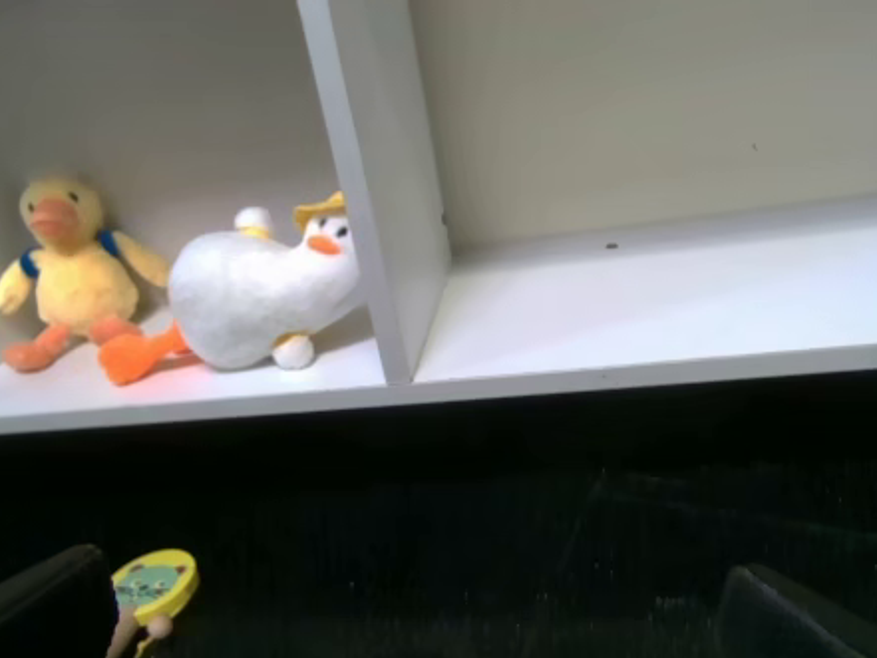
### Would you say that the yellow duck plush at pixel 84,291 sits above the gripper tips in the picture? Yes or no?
Yes.

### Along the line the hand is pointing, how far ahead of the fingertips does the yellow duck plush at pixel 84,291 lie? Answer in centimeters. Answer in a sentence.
The yellow duck plush at pixel 84,291 lies ahead of the gripper tips, along the gripper axis, by 33.2 cm.

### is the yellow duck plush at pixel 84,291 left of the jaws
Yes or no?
Yes

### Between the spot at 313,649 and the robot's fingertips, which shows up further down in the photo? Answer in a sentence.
The spot at 313,649 is further down in the photo.

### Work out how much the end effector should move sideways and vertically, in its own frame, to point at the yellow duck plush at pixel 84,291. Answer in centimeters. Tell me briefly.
You'd move 23.7 cm to the left and 9.1 cm down.

